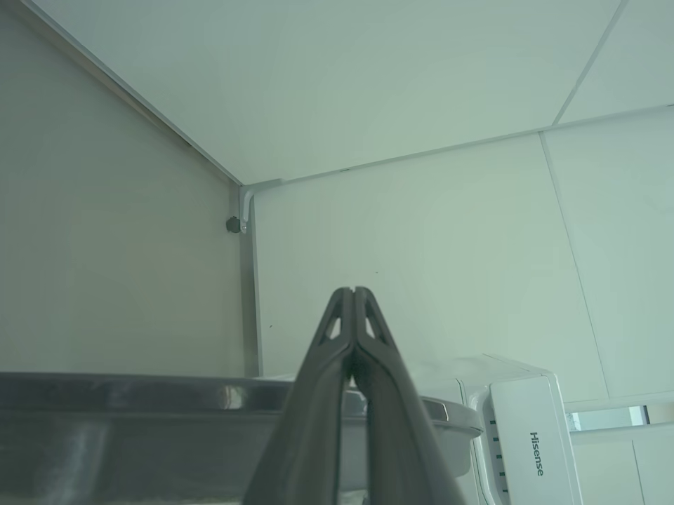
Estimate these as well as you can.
Q1. Depth reading at the point at <505, 416>?
A1. 44.4 centimeters.

Q2. What's the depth to the point at <484, 402>?
A2. 45.4 centimeters.

Q3. What is the depth value of the point at <521, 384>?
A3. 45.1 centimeters.

Q4. Looking at this photo, what's the depth of the point at <8, 27>?
A4. 62.8 centimeters.

Q5. distance camera the point at <522, 474>
A5. 42.8 centimeters.

Q6. What distance is the point at <531, 380> from the camera at?
A6. 45.0 centimeters.

Q7. Estimate the camera's range to the point at <558, 473>.
A7. 42.3 centimeters.

